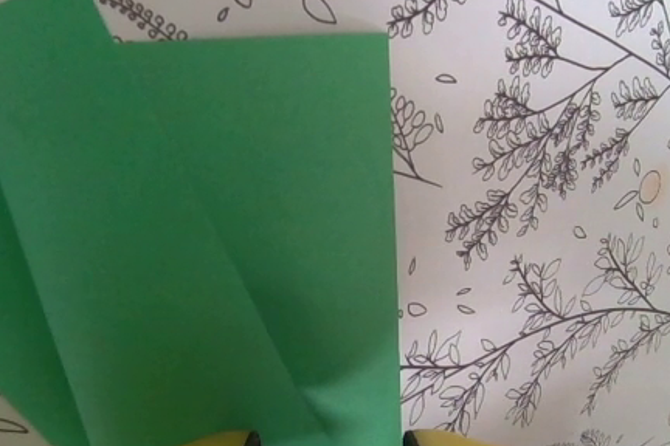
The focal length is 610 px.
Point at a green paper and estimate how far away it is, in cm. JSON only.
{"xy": [169, 358], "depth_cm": 9.2}
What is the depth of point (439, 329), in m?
0.13
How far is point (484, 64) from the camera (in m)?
0.11
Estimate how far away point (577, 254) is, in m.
0.14
